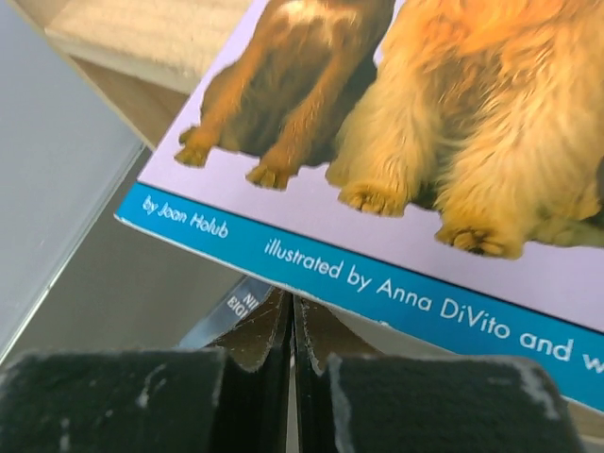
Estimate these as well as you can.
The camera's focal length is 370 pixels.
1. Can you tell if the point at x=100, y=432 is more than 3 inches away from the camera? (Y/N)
N
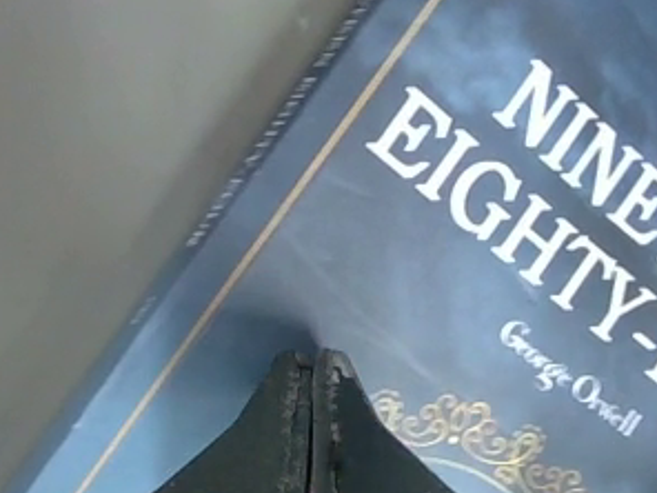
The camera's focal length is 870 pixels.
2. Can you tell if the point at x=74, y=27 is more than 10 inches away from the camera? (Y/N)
N
